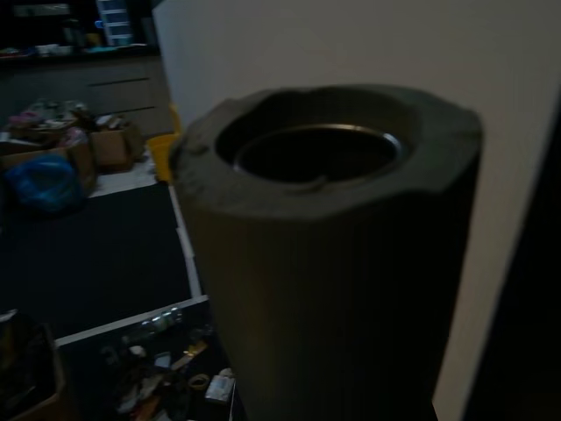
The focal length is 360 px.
Q: Range to pixel (485, 39)? Use a full sentence.
A: Along the camera's viewing axis, pixel (485, 39) is 8.9 inches out.
Q: In three-dimensional space, how far apart are pixel (348, 60) and pixel (221, 233)? Use a full sentence.
A: A string stretched from pixel (348, 60) to pixel (221, 233) would measure 13.9 inches.
Q: Let me know the depth of pixel (181, 329). Use a full sentence.
A: From the lens, pixel (181, 329) is about 46.3 inches away.
